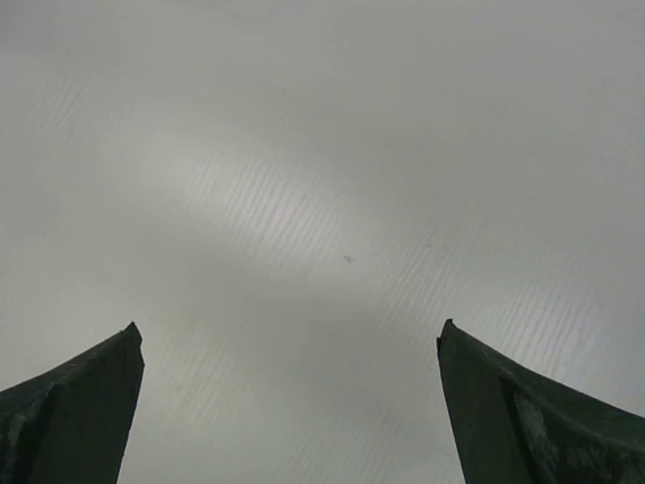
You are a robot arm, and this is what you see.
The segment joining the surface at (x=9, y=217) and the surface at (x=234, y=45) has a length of 23.8 centimetres.
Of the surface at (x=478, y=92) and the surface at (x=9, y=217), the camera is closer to the surface at (x=478, y=92).
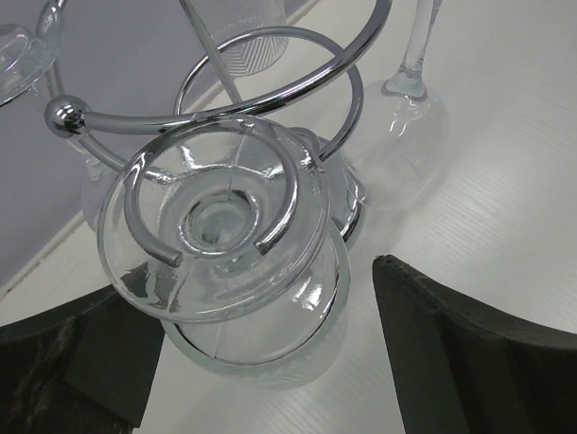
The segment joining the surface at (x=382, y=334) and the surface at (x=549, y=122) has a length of 26.0 centimetres.
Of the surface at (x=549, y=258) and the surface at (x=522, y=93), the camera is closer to the surface at (x=549, y=258).
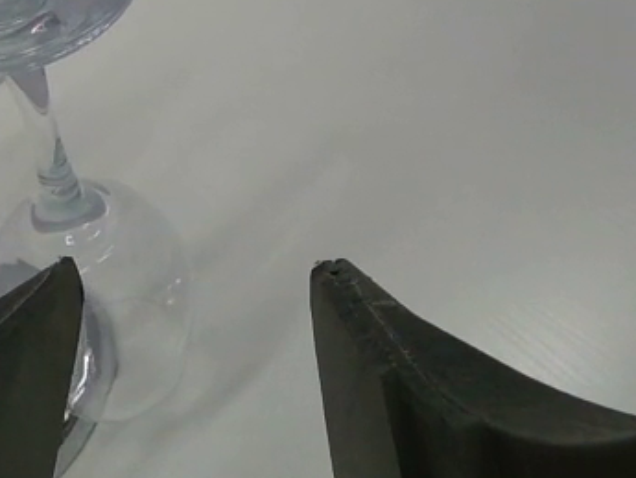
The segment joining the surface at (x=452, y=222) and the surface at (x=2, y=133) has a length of 27.6 centimetres.
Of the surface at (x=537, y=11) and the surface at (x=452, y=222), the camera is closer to the surface at (x=452, y=222).
